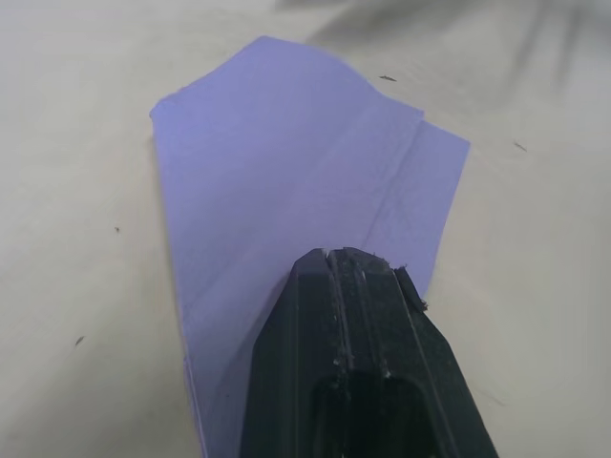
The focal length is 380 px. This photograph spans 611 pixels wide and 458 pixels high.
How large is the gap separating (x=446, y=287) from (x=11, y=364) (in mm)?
116

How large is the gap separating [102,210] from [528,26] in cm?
26.5

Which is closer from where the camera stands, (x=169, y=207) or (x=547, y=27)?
(x=169, y=207)

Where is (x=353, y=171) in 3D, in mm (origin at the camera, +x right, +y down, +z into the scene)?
(15, -18, 122)

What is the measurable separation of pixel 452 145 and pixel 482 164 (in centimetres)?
1.5

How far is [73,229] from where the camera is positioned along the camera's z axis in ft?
0.356

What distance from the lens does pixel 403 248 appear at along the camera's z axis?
0.110 meters

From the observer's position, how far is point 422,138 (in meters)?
0.141

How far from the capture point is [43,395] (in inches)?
3.29

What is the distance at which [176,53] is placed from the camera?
16.5cm

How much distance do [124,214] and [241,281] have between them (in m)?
0.044

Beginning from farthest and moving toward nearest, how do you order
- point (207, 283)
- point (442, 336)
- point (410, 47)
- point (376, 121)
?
point (410, 47) → point (376, 121) → point (207, 283) → point (442, 336)

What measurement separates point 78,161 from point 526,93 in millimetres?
206

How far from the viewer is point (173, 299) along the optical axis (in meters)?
0.093

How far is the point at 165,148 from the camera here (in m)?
0.115

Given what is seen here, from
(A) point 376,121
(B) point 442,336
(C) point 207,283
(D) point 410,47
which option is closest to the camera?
(B) point 442,336

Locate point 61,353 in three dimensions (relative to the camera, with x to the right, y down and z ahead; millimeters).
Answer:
(-59, 30, 89)

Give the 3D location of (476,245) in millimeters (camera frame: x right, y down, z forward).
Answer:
(57, 6, 126)

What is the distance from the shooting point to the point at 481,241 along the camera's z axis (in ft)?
0.416

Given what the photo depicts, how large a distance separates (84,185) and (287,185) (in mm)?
65

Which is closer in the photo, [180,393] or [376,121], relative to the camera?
[180,393]

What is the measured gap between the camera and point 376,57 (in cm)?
18.5

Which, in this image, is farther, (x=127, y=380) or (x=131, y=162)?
(x=131, y=162)
